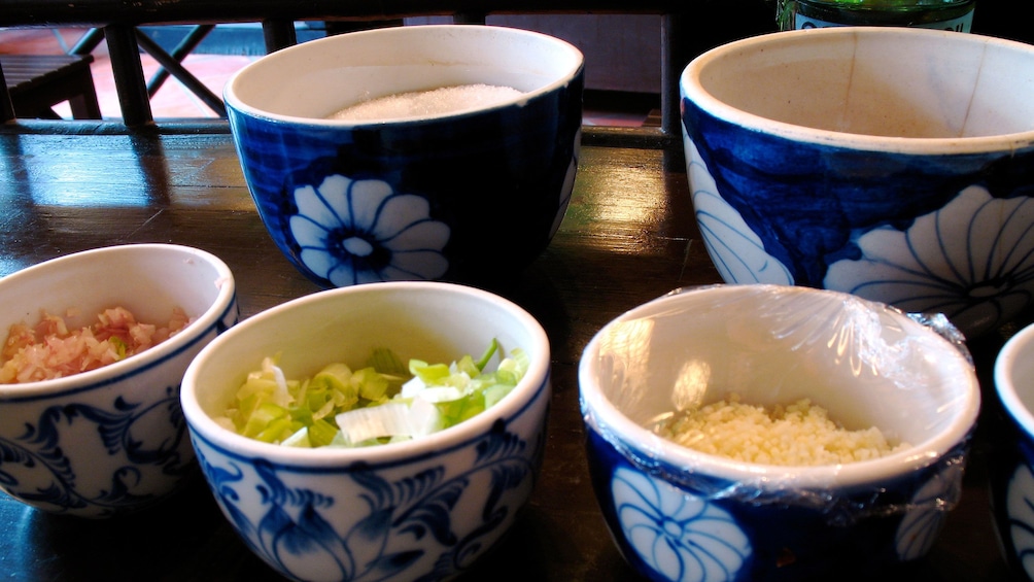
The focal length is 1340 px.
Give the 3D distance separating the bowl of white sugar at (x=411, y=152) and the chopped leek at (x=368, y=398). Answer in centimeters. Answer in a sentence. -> The estimated distance from the chopped leek at (x=368, y=398) to the bowl of white sugar at (x=411, y=152) is 9.5 cm.
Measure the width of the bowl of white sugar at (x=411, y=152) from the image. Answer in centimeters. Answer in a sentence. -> The true width of the bowl of white sugar at (x=411, y=152) is 13.1 cm.
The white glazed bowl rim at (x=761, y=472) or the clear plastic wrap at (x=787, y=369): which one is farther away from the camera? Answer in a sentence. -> Of the white glazed bowl rim at (x=761, y=472) and the clear plastic wrap at (x=787, y=369), the one farther from the camera is the clear plastic wrap.
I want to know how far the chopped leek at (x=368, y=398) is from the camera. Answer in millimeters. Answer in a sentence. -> Seen from the camera, the chopped leek at (x=368, y=398) lies at a depth of 445 mm.
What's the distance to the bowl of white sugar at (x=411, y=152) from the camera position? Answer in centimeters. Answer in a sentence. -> The camera is separated from the bowl of white sugar at (x=411, y=152) by 48.4 cm.
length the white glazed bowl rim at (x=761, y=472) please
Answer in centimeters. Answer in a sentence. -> Based on the photo, the length of the white glazed bowl rim at (x=761, y=472) is estimated at 10.3 cm.
